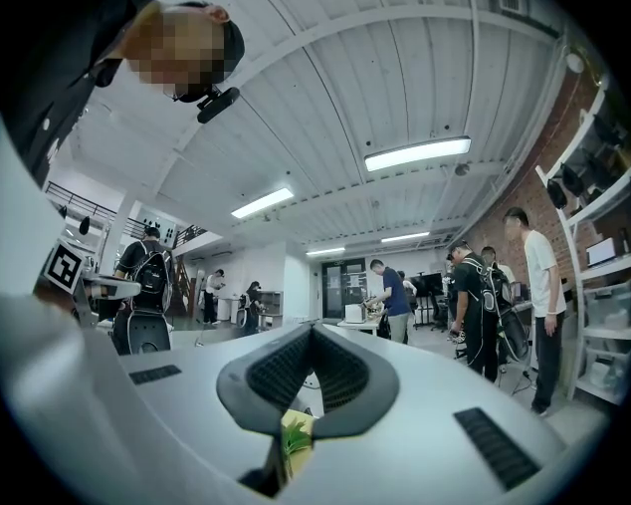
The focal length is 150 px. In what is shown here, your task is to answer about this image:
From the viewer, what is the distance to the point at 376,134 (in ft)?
4.75

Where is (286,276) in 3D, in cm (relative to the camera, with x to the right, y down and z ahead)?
(-83.2, 68.0, 419.6)

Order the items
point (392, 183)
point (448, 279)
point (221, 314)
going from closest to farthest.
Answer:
point (392, 183) < point (448, 279) < point (221, 314)

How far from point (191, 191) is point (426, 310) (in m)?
7.32

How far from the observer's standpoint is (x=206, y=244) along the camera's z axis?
4340 mm

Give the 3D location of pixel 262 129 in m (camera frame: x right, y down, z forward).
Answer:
(-0.611, -1.415, 1.398)

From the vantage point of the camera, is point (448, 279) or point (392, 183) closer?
point (392, 183)

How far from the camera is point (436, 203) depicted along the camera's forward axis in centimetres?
266.0

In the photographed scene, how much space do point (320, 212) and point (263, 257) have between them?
2.51 m

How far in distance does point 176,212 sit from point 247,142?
2.51m

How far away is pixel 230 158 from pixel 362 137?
1.78 m

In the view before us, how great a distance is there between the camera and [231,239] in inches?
160.71

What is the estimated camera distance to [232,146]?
5.130 feet

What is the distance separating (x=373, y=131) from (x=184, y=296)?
681.6cm

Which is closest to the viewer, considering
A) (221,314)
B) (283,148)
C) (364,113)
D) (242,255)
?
(364,113)

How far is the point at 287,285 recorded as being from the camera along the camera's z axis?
418.7 centimetres

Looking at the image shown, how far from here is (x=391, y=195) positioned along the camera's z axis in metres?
2.57

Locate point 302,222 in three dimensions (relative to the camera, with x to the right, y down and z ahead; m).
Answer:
(-0.330, -0.734, 3.639)

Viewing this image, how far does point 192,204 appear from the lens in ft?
8.69

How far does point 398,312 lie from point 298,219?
2774 millimetres

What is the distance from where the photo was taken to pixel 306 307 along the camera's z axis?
4.87 m

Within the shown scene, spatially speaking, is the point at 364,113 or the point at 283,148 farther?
the point at 283,148

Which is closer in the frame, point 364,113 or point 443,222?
point 364,113
